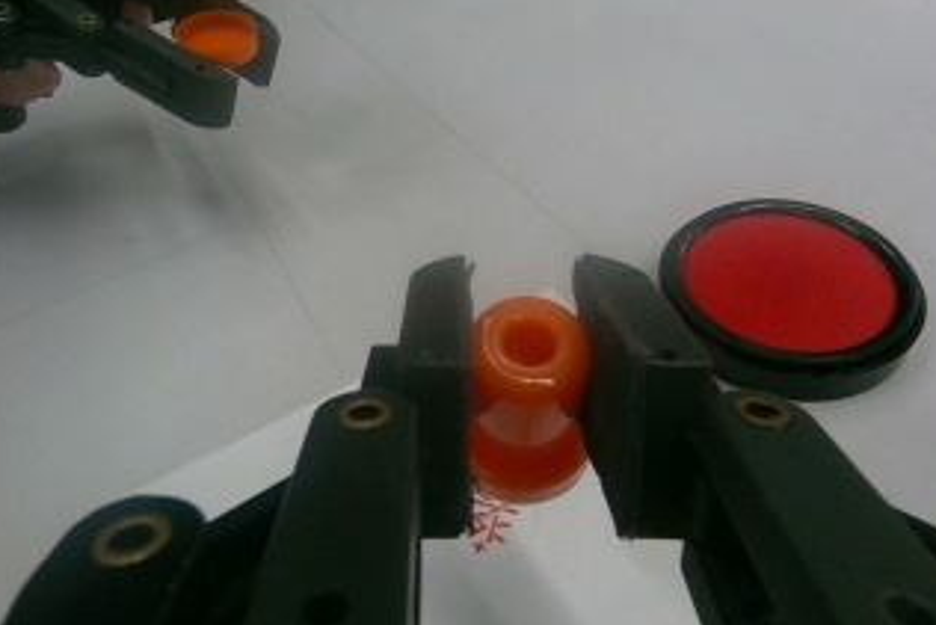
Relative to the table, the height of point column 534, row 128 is 0 mm.
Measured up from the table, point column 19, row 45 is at 85 mm.
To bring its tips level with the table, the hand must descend 66 mm.
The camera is 151 mm above the table.
